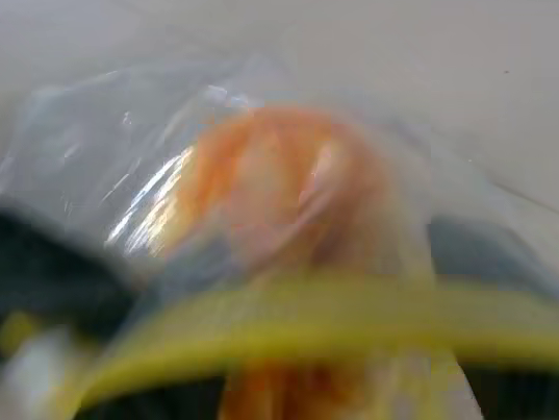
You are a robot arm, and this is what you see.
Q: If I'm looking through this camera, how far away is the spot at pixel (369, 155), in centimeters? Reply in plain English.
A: From the lens, the spot at pixel (369, 155) is about 18.1 centimeters away.
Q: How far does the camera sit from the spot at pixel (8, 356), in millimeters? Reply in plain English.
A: From where the picture was taken, the spot at pixel (8, 356) is about 140 millimeters away.
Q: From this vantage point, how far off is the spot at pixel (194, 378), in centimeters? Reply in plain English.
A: The distance from the camera to the spot at pixel (194, 378) is 7.7 centimeters.
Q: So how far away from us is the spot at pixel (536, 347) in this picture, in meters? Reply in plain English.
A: From where the picture was taken, the spot at pixel (536, 347) is about 0.070 meters away.
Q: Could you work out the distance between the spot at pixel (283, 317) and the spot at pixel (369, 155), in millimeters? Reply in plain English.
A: As the crow flies, the spot at pixel (283, 317) to the spot at pixel (369, 155) is 118 millimeters.
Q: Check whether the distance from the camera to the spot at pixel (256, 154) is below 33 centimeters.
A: yes
